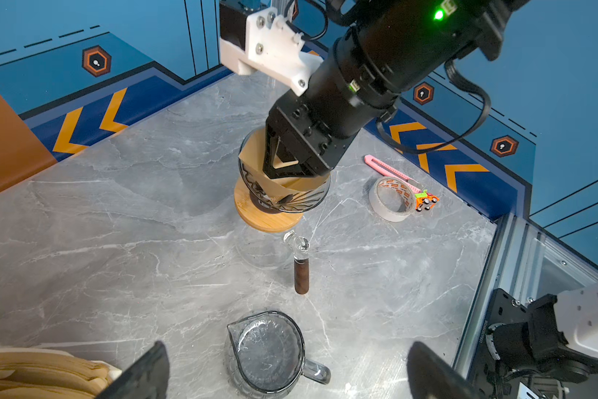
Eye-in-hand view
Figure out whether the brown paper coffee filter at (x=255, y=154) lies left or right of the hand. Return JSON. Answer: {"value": "left"}
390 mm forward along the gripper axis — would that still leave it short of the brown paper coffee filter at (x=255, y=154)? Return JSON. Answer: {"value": false}
